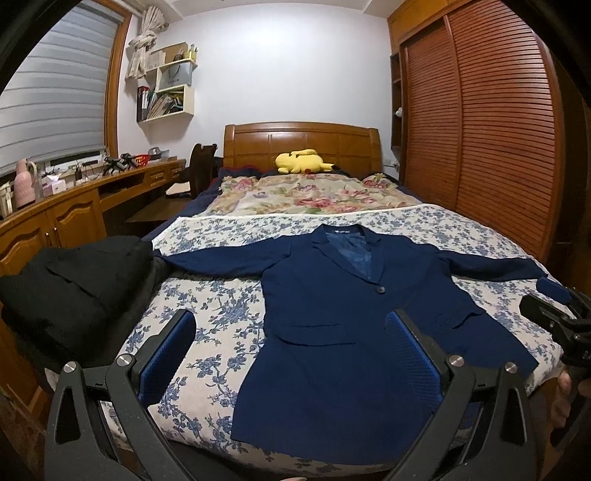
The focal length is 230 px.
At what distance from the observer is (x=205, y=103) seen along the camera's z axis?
1.722 meters

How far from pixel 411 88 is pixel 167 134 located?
7.322 ft

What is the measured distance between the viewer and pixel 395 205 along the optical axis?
1.075 m

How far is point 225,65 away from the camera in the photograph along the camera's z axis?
1.562 meters

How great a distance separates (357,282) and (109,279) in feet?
1.584

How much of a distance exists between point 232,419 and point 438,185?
1.564m

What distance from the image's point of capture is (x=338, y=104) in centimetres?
176.9

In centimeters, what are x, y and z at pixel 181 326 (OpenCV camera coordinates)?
(-5.0, 3.6, 9.4)

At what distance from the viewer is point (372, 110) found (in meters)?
1.772

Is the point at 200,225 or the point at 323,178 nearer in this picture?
the point at 200,225

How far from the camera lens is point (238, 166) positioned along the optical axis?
186.0 cm

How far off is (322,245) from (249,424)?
0.526m

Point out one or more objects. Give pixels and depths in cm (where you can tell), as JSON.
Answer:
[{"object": "black garment", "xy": [74, 292]}, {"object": "floral quilt", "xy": [314, 192], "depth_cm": 138.1}, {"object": "bed", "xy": [221, 303], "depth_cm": 41.9}, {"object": "yellow plush toy", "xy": [303, 161], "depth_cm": 172.1}, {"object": "navy blue suit jacket", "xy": [332, 333], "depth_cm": 33.1}]

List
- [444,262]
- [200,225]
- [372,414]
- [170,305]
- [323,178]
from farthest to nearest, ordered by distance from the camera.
[323,178] → [200,225] → [444,262] → [170,305] → [372,414]

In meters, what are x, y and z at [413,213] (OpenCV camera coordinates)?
(0.549, -0.160, 0.898)

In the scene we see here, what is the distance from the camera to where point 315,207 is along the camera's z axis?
1.047m

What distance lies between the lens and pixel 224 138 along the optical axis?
1888mm

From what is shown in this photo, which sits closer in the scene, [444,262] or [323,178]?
[444,262]
